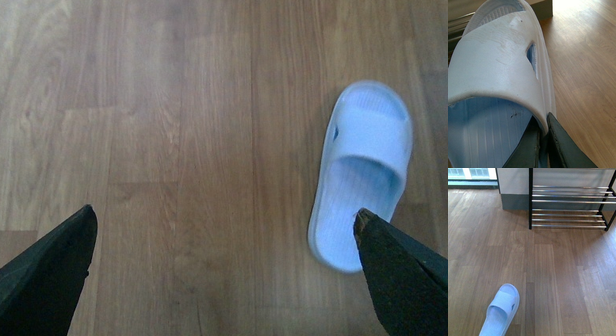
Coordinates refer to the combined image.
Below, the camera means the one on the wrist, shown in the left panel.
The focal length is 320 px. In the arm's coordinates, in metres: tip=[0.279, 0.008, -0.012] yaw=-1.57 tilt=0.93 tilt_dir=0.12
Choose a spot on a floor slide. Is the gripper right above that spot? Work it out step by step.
Floor slide: at (365, 169)
Where the gripper would land: (236, 265)
Error right in the picture ≈ 0.164 m
Error up in the picture ≈ 0.111 m
Picture right, in the arm's axes = (cos(yaw), sin(yaw)) = (cos(-1.57), sin(-1.57)) = (0.001, -1.000)
Picture up, in the arm's axes = (-sin(yaw), cos(yaw)) = (1.000, 0.001)
Move = error right × picture right + error up × picture up = 0.164 × (0.001, -1.000) + 0.111 × (1.000, 0.001) = (0.111, -0.164) m
Goal = tip + move = (0.279, 0.008) + (0.111, -0.164) = (0.390, -0.156) m
Length of the move = √(0.111² + (-0.164)²) = 0.198 m
Lined up (within 0.02 m)? 0.198 ≥ 0.02, so no
